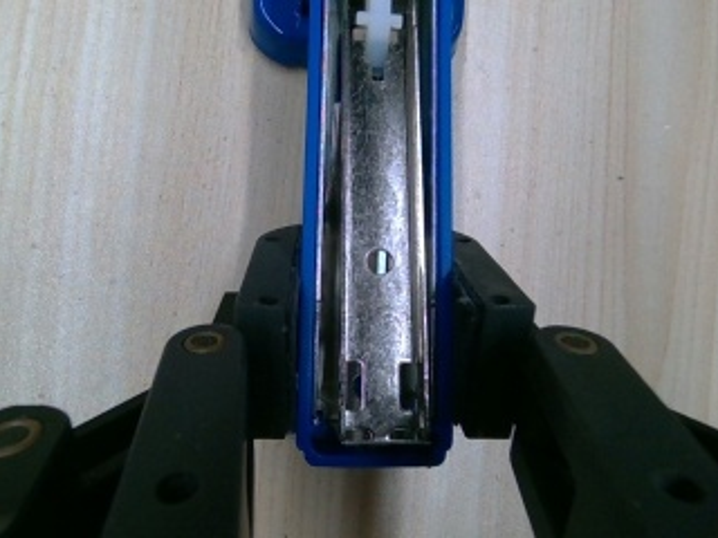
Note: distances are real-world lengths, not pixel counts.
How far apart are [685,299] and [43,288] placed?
15.2cm

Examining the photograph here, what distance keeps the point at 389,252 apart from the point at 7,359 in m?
0.086

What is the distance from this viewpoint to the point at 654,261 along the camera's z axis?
0.126 meters

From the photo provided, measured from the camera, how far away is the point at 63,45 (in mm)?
107

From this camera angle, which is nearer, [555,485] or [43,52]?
[555,485]

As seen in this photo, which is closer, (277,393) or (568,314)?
(277,393)

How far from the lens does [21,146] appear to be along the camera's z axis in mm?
104

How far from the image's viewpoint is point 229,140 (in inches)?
4.38

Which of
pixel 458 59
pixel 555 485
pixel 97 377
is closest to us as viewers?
pixel 555 485

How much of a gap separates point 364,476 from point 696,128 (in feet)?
0.399

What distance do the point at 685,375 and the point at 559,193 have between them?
54 millimetres

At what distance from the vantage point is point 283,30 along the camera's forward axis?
0.343ft

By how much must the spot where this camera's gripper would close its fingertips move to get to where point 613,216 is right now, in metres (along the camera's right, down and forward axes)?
(0.060, -0.015, 0.013)

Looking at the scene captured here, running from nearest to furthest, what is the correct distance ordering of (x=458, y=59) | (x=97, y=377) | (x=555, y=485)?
1. (x=555, y=485)
2. (x=97, y=377)
3. (x=458, y=59)

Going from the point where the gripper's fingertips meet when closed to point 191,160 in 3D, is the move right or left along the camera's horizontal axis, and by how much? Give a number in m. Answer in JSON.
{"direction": "left", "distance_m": 0.041}

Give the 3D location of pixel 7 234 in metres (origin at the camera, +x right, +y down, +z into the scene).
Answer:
(-0.077, -0.008, 0.102)

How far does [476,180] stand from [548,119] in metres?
0.025

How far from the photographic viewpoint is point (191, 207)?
10.9 centimetres

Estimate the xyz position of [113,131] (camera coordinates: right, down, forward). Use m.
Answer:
(-0.056, -0.031, 0.107)

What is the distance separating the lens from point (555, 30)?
12.7cm

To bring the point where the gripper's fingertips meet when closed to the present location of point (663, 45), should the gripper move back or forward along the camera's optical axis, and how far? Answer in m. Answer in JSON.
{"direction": "forward", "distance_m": 0.020}

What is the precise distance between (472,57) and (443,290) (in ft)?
0.241

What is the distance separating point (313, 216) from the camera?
0.254 ft

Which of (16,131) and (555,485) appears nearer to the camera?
(555,485)

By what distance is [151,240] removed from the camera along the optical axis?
0.106 meters

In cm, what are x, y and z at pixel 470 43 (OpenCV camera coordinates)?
(2.8, -5.6, 12.3)

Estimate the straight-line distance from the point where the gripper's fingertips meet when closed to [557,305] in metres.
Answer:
0.046
